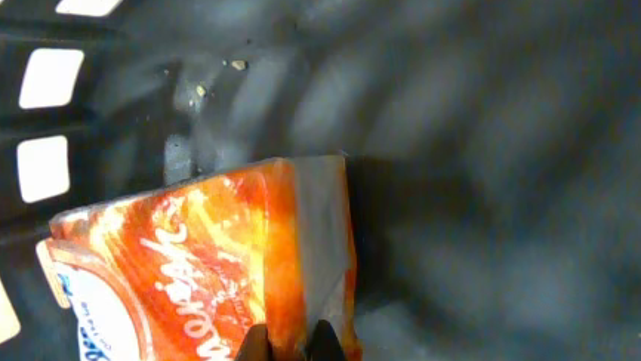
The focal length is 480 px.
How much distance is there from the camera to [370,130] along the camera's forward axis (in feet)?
0.33

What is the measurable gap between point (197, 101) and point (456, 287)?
0.08 meters

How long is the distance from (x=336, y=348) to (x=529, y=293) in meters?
0.04

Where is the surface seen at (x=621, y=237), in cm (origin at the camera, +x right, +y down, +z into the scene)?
(5.2, 1.0, 8.5)

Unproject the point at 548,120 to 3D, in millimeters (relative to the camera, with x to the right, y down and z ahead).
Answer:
(40, -10, 85)

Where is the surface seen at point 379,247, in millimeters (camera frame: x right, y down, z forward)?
(13, 15, 107)

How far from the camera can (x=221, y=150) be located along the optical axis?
0.12m

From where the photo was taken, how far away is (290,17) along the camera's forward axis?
0.10 m

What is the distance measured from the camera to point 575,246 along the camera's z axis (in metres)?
0.09

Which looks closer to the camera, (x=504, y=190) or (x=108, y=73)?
(x=504, y=190)

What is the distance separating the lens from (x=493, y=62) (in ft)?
0.29

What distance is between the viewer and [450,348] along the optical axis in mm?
105

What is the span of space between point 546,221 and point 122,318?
0.09 metres

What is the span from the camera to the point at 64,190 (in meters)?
0.12

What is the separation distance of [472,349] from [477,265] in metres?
0.02

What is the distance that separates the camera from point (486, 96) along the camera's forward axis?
0.09m

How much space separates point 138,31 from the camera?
0.360 feet

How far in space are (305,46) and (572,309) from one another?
0.07m

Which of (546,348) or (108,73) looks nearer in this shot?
(546,348)

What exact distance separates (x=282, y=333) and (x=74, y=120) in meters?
0.08
